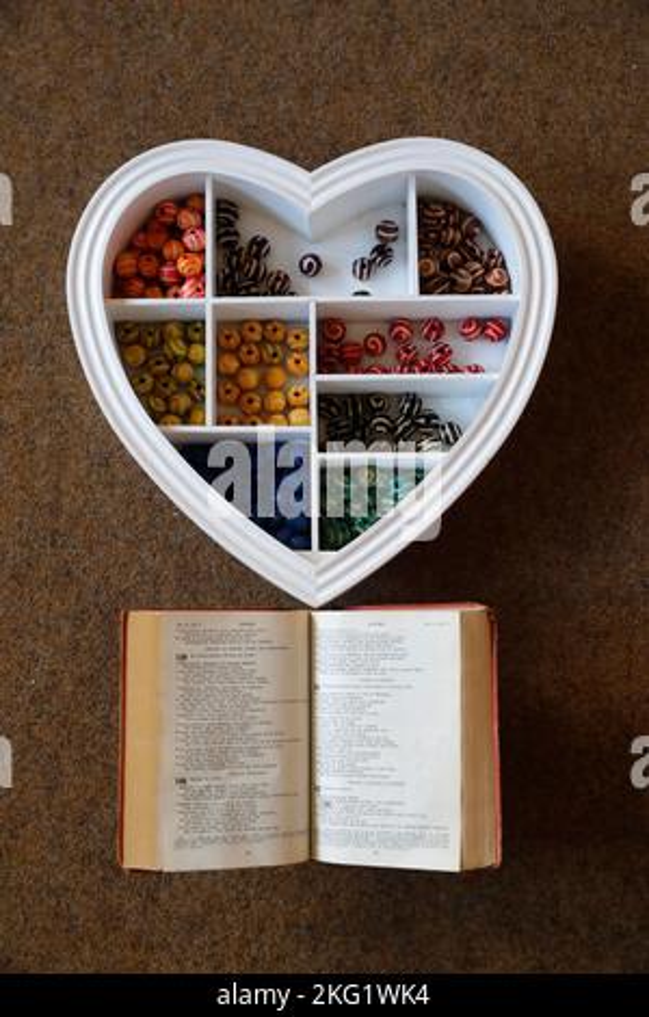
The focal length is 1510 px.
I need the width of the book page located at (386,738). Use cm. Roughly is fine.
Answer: approximately 8 centimetres
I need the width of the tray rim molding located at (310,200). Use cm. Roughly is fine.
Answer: approximately 27 centimetres
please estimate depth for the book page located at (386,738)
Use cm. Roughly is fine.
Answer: approximately 84 centimetres
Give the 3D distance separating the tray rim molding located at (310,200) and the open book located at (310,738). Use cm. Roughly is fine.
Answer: approximately 32 centimetres
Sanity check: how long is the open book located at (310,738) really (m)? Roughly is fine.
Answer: approximately 0.21 metres
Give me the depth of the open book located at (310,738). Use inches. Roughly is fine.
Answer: approximately 34 inches
